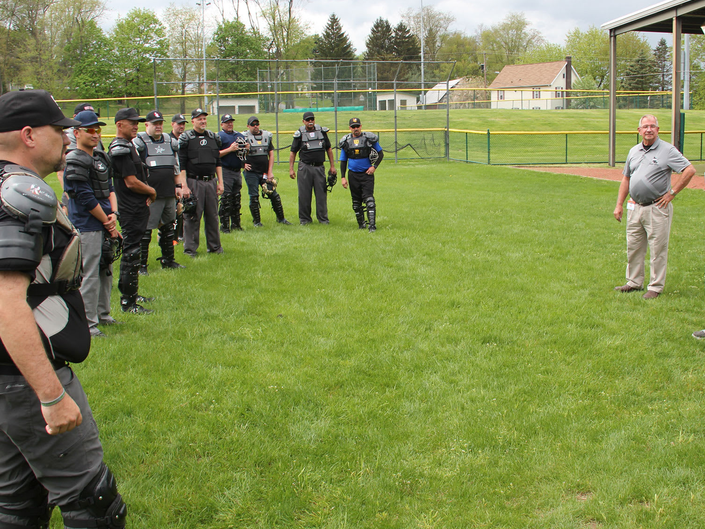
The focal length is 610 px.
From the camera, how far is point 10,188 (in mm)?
2118

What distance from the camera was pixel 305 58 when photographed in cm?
6838

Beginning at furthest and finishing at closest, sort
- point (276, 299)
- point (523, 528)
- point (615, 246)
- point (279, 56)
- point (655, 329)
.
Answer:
1. point (279, 56)
2. point (615, 246)
3. point (276, 299)
4. point (655, 329)
5. point (523, 528)

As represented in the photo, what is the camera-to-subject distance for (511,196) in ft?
50.1

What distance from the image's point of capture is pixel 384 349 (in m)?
5.64

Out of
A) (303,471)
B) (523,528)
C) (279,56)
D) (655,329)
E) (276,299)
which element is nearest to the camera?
(523,528)

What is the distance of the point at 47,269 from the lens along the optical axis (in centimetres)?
227

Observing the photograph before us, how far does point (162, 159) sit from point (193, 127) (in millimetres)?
1542

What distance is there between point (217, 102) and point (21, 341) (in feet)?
72.8

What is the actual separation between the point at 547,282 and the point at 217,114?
1945cm

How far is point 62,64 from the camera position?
53.6 m

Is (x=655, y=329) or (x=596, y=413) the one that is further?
(x=655, y=329)

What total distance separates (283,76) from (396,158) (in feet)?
18.8

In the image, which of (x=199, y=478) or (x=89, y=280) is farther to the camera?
(x=89, y=280)

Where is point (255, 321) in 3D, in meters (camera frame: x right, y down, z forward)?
(-1.03, 0.60, 6.52)

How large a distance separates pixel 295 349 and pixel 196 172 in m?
4.93

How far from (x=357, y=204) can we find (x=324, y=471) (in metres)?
8.31

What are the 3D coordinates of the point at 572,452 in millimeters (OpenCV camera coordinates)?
(1397, 1193, 3841)

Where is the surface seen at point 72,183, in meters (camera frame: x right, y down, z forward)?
(-2.65, -0.77, 5.90)

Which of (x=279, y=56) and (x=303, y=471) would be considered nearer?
(x=303, y=471)

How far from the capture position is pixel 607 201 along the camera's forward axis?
14222mm

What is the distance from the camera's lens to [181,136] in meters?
9.70

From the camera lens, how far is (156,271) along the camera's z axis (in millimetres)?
8727
